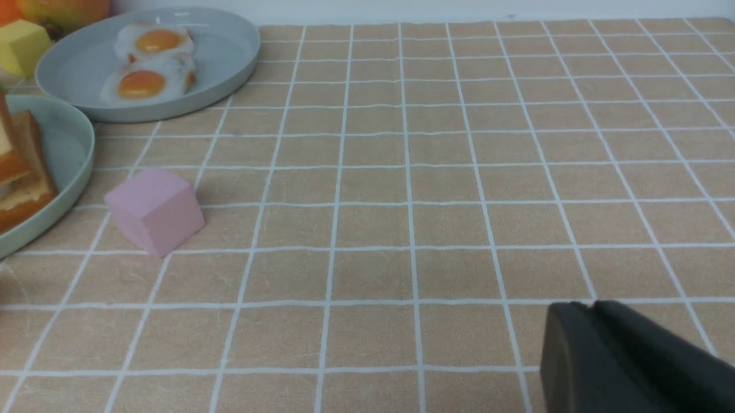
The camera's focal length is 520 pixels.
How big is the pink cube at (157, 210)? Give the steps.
True size ~ 5.1 cm
Edge pixels: (123, 233), (192, 187)
Size in the image = sqrt((192 - 123)**2 + (233 - 187)**2) = 83 px
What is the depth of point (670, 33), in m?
0.500
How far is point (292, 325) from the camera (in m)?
0.269
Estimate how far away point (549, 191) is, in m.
0.340
